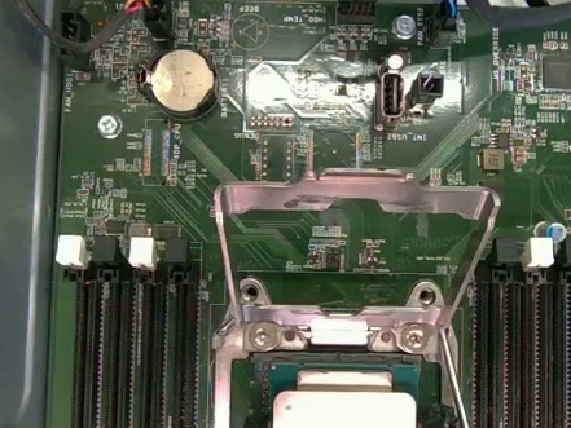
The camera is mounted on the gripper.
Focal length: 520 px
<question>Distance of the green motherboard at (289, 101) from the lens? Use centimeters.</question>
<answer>I'd say 16.8 centimeters.</answer>
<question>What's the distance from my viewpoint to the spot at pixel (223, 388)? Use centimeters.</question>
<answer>Approximately 15.9 centimeters.</answer>
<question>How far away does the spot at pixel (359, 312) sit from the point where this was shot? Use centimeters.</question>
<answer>Somewhere near 15.8 centimeters.</answer>
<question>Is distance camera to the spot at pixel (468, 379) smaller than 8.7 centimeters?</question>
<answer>No.</answer>
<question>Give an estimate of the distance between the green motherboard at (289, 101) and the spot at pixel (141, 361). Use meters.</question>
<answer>~0.094 meters</answer>
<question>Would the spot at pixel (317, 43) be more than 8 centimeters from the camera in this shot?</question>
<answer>Yes.</answer>
